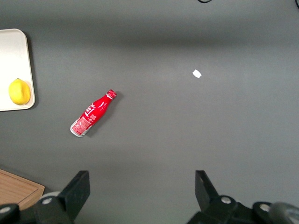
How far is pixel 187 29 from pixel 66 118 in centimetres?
46.7

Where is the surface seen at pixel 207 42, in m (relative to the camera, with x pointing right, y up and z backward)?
(0.169, 0.208, -0.568)

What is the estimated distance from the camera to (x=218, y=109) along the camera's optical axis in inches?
23.27

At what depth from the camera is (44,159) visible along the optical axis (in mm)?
611

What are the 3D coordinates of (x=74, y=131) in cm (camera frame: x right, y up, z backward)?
(-23.7, -6.3, -56.3)

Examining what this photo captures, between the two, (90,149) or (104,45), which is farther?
(90,149)

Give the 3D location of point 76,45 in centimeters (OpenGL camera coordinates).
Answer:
(-23.2, 19.8, -56.9)

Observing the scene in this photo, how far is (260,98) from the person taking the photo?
58.7 centimetres

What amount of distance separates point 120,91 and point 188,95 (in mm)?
214

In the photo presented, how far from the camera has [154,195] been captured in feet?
2.07

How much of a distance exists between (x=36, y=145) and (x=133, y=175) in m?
0.33

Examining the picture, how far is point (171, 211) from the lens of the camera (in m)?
0.64

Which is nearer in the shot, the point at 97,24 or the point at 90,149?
the point at 97,24

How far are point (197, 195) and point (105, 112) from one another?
479 mm

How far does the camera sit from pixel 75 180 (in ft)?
0.40

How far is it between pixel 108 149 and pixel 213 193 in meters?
0.53

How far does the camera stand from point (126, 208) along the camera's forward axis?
0.64 m

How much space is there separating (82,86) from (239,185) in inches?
24.08

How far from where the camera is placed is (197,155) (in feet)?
2.00

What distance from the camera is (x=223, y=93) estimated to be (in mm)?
585
